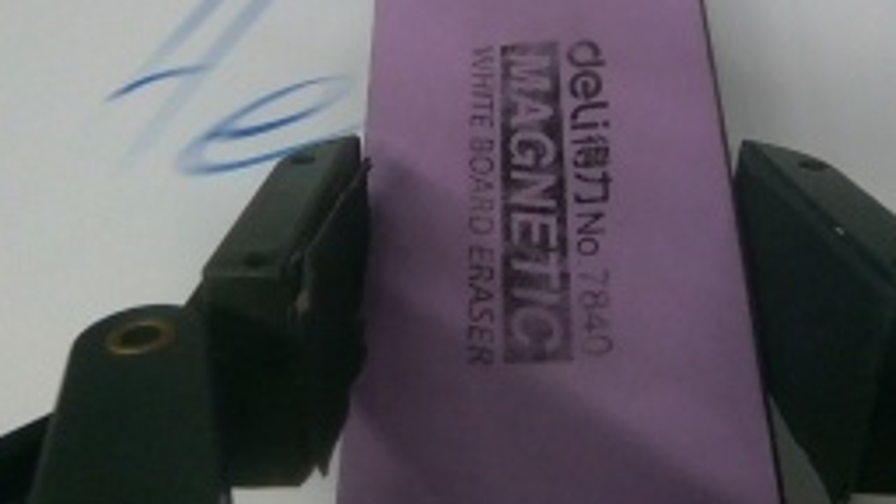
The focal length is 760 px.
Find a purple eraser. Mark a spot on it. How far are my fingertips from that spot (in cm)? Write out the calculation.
Where the fingertips would meet: at (530, 219), depth ≈ 11.2 cm
Purple eraser: at (558, 453), depth ≈ 7.8 cm
Forward = object depth - fingertip depth = 7.8 - 11.2 = -3.4 cm
Right of the fingertips ≈ 0.0 cm
Down from the fingertips ≈ 2.1 cm
Distance = sqrt(forward^2 + right^2 + down^2) = sqrt((-3.4)^2 + 0.0^2 + 2.1^2) = 4.0 cm
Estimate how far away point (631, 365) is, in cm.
8.0
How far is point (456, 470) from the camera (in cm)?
7.9
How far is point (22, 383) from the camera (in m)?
0.14
